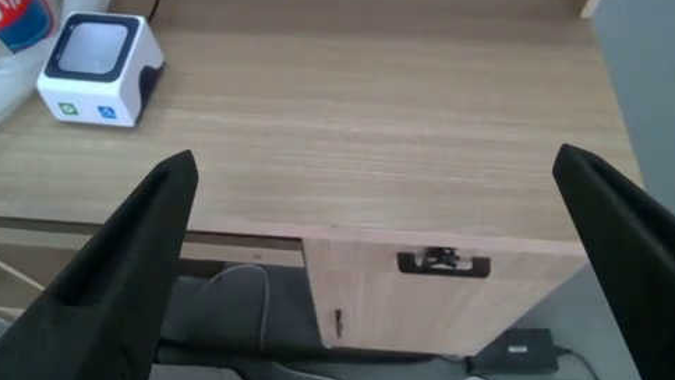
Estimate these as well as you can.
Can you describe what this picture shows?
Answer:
Two black gripper fingers reach over a light wood-grain counter with a white box-shaped device on top, a cabinet front below, and cables and a black power adapter near the floor.
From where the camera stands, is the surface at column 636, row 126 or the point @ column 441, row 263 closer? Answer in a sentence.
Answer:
The point @ column 441, row 263 sits closer.
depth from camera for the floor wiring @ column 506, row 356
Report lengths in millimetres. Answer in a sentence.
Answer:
It's about 1012 mm away.
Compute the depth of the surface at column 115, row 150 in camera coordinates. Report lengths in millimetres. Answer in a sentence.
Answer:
It's about 471 mm away.
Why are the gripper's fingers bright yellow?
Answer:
They aren't yellow; they're black.
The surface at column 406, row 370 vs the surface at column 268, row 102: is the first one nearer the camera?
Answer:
No.
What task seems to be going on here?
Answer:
The gripper is open over the counter and holding nothing, so the task isn't clear from this photo.
